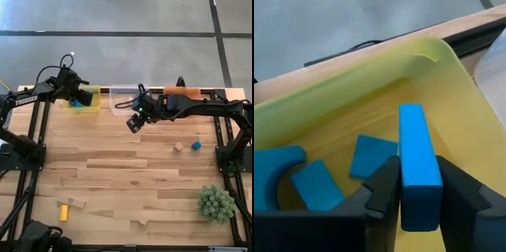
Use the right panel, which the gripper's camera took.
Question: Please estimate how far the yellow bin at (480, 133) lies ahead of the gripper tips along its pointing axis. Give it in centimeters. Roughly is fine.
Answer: ~6 centimeters

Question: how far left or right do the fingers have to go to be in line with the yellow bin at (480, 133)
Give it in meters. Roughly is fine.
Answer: 0.05 meters to the right

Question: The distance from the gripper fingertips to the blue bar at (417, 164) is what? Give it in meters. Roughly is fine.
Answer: ~0.02 meters

